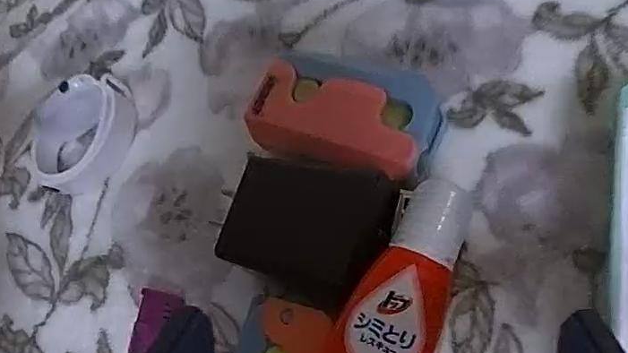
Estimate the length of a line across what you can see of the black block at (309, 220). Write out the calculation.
Real size ≈ 4.1 cm
Edges: (284, 289), (330, 168)
Size in pixels = √((330 − 284)² + (289 − 168)²) = 129 px
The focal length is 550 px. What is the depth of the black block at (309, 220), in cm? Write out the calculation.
Depth = focal length × real size ÷ size in pixels = 550 × 4.1 ÷ 129 = 17.5 cm
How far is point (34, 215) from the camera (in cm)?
24.9
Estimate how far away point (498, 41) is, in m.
0.209
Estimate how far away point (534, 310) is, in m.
0.167
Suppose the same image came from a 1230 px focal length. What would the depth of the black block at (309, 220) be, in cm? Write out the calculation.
Depth = focal length × real size ÷ size in pixels = 1230 × 4.1 ÷ 129 = 39.1 cm
